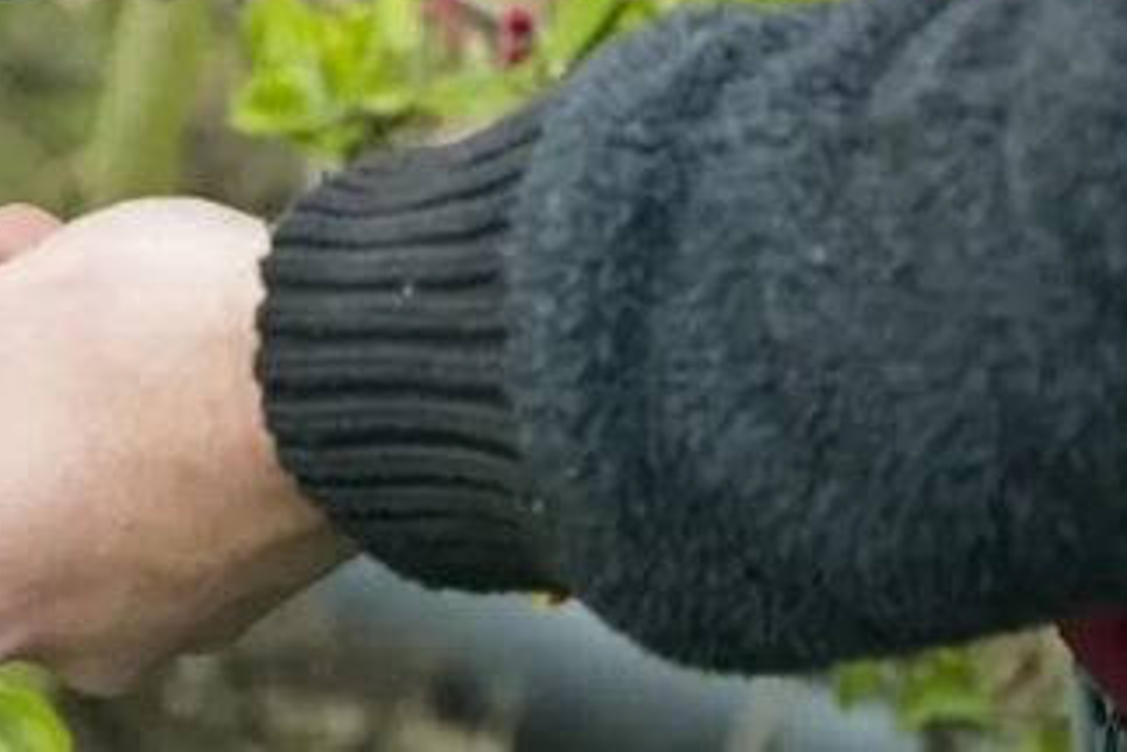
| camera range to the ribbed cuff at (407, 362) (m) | 0.90 |
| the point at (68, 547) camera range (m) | 0.94 |
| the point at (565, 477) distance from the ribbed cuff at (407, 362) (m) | 0.04 |
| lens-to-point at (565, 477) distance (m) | 0.88 |
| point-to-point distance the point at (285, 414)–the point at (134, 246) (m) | 0.05 |
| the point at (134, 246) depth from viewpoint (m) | 0.95 |
